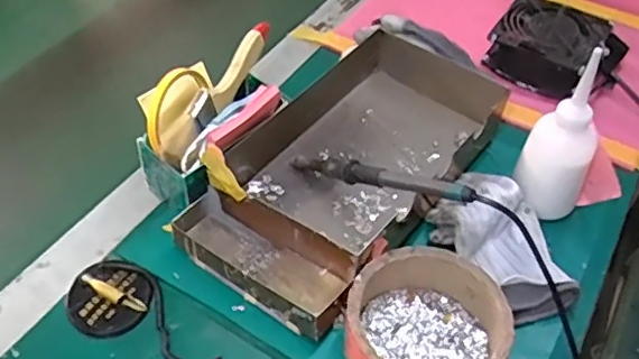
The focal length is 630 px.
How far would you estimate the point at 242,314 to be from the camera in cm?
52.6

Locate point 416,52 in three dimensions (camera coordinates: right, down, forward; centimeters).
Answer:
(10.5, -13.7, 67.4)

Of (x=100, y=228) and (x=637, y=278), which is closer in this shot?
(x=100, y=228)

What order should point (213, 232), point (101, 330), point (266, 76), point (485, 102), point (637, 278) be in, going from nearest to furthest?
point (101, 330), point (213, 232), point (485, 102), point (266, 76), point (637, 278)

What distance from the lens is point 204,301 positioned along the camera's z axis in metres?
0.534

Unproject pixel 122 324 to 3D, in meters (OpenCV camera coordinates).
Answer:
(-0.162, 0.120, 0.516)

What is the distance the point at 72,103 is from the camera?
0.684 metres

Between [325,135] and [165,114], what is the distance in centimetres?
16.9

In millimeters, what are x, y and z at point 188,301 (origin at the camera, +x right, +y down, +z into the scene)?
(-111, 103, 530)

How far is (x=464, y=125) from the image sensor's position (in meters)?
0.663

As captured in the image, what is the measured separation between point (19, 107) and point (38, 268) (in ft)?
0.721

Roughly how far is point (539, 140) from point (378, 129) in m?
0.174

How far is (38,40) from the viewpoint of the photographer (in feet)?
2.530

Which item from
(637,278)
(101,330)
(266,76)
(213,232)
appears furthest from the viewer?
(637,278)

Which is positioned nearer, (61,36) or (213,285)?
(213,285)

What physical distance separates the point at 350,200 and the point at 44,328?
0.289 m

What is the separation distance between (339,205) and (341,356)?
15.2 centimetres

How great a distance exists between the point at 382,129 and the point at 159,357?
326mm

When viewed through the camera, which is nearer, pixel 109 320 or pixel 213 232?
pixel 109 320

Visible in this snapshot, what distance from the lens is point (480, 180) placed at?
1.960ft

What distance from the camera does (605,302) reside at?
1204 mm

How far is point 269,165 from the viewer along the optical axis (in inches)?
24.64

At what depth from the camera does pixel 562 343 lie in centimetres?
51.0
